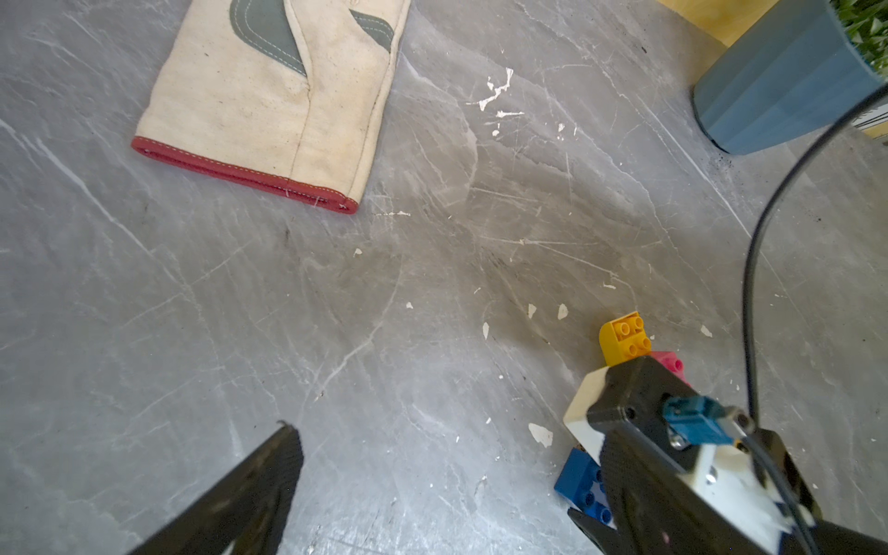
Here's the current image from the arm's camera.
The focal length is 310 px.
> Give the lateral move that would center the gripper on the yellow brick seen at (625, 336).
Estimate: 5.6 inches to the right.
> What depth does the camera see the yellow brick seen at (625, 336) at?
The depth is 9.7 inches.
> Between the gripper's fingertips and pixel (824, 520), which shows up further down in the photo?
In the photo, pixel (824, 520) appears further down.
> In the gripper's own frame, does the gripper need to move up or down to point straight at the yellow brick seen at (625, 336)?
You'd move down.
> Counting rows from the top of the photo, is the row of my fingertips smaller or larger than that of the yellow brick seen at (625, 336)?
The row number is larger for the fingertips.
